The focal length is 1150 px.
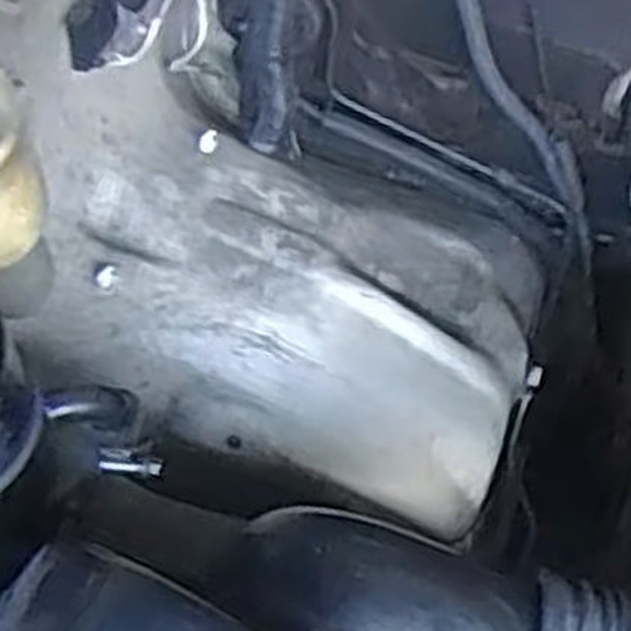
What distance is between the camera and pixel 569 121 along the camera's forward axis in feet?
2.411

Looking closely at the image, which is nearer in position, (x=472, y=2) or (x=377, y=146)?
(x=472, y=2)

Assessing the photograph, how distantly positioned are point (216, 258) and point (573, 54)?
0.245 m

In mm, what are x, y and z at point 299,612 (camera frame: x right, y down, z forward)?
(-5, 92, 352)

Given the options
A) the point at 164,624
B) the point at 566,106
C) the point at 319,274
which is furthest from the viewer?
the point at 566,106

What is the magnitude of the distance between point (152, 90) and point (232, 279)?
143mm

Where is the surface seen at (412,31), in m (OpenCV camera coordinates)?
(0.059, -0.172, 0.715)

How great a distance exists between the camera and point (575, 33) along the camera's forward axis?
66.5 cm

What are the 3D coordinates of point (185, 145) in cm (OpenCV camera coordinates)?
(-7.5, -9.8, 66.6)

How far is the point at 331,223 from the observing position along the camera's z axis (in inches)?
26.55

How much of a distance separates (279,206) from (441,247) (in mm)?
121

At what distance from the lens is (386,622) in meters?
0.352

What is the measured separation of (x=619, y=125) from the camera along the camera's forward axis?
0.739m

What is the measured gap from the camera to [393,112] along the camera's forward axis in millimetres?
777

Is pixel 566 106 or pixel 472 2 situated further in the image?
pixel 566 106

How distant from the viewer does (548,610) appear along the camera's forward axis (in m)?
0.366

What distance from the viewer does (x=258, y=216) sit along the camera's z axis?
0.652 metres

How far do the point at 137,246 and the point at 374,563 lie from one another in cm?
28.3

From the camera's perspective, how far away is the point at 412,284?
689mm

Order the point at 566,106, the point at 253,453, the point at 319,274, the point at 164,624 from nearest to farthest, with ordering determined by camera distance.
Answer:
the point at 164,624 < the point at 253,453 < the point at 319,274 < the point at 566,106

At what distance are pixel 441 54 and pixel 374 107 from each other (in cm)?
7.5

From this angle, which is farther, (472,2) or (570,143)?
(570,143)

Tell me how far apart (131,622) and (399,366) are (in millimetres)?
340
